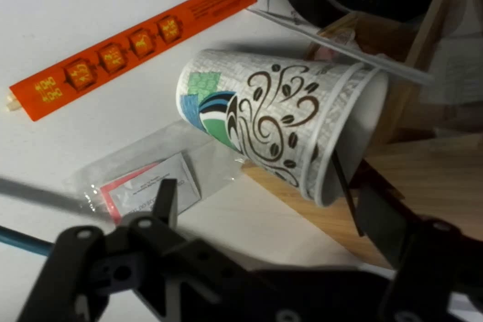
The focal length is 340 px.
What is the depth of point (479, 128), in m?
0.157
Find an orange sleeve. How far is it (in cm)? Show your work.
Pixel: (132, 56)
Opposite edges: (123, 31), (139, 65)
Apparent span = sqrt((139 - 123)**2 + (65 - 31)**2) = 38 px
Actual span ~ 2.8 cm
Depth = focal length * actual span / apparent span = 340 * 2.8 / 38 = 25.1 cm
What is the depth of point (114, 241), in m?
0.114
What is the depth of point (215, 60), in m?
0.231
